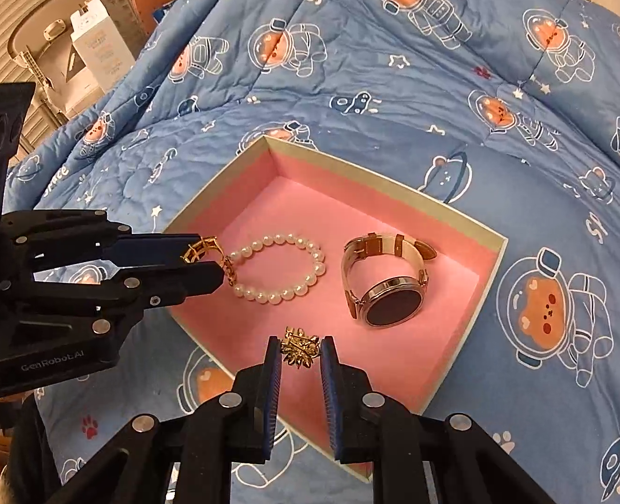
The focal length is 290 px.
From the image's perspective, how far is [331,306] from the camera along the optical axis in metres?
0.187

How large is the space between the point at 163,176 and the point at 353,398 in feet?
1.043

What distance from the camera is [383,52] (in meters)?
0.296

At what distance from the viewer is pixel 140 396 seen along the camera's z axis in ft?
0.554

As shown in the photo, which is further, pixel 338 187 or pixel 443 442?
pixel 338 187

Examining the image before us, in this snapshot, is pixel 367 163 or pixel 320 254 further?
pixel 367 163

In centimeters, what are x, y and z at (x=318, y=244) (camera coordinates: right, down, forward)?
(0.6, -0.5, 21.3)

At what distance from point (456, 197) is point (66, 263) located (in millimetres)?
261

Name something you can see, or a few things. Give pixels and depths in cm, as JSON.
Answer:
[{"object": "gold brooch", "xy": [298, 347], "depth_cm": 11.8}]

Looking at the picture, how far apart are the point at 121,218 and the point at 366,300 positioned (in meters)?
0.287

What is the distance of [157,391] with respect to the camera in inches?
6.72

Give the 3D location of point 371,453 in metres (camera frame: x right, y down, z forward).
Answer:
(0.017, 0.054, 0.063)

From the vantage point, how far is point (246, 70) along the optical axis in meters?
0.333

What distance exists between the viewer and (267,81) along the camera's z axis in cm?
33.6

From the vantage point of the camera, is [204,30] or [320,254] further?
[204,30]

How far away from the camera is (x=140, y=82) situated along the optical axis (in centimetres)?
34.8

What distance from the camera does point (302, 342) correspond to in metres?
0.119

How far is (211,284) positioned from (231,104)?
0.324m
